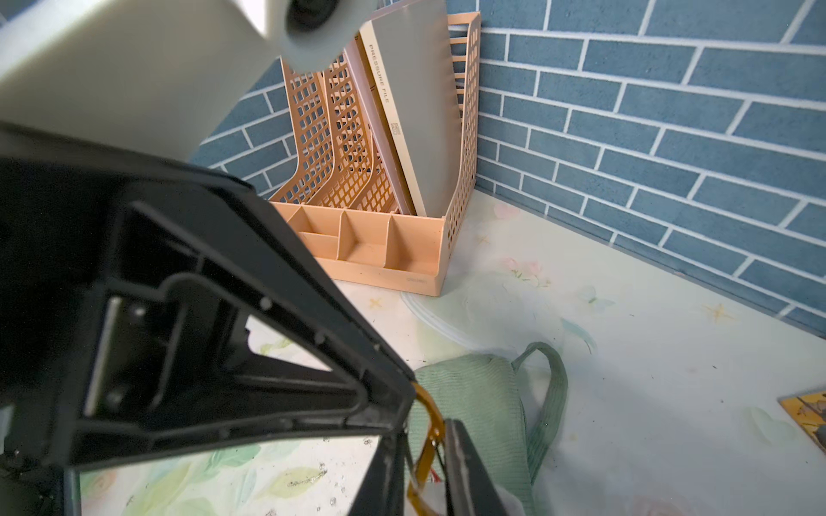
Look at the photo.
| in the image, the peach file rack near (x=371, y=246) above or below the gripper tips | above |
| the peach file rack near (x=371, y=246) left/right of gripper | left |
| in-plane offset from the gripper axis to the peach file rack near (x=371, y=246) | 79 mm to the left, 99 mm down |
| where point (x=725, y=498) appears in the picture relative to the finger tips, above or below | below |
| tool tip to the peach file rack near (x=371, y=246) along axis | 385 mm |
